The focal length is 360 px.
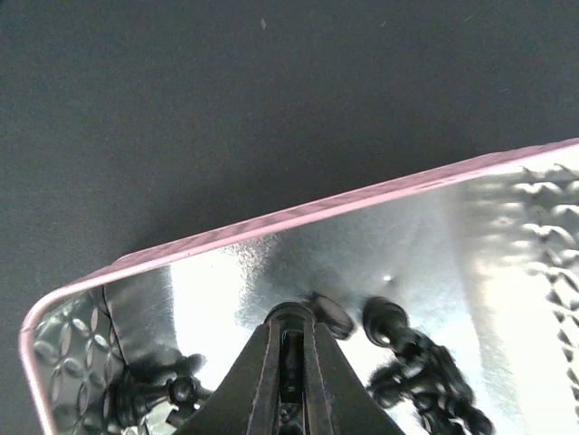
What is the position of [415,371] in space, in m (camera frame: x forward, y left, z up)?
(0.133, -0.047, -0.057)

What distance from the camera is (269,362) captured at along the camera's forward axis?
2.71 inches

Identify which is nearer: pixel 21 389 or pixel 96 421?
pixel 96 421

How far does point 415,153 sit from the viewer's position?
0.461 ft

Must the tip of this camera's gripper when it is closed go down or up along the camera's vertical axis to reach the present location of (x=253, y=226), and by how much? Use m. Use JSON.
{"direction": "up", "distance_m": 0.031}

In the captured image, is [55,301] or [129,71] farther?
[129,71]

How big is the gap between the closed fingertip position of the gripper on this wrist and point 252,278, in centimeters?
4.2

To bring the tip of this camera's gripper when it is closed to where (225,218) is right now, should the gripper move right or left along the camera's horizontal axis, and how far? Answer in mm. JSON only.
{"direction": "left", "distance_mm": 25}

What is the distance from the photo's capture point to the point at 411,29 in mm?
139

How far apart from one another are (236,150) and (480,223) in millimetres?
101

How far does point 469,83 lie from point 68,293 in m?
0.155

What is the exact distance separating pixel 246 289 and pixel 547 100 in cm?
14.5

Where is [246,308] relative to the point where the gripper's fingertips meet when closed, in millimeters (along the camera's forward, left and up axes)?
(38, 17, 0)

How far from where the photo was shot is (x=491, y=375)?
14.6cm

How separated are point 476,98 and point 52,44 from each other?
0.162 meters

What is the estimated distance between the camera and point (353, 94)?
137 millimetres

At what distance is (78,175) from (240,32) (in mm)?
80

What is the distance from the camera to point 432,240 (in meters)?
0.140

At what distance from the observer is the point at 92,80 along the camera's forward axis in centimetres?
12.8

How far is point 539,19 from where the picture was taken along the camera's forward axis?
0.144m

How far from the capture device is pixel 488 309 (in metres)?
0.144

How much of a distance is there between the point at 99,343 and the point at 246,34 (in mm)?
121

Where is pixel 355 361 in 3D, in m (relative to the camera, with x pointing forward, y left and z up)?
(0.140, -0.025, -0.056)

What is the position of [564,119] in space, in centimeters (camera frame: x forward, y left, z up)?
(14.7, -11.4, 4.2)

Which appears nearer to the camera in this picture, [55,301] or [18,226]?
[55,301]
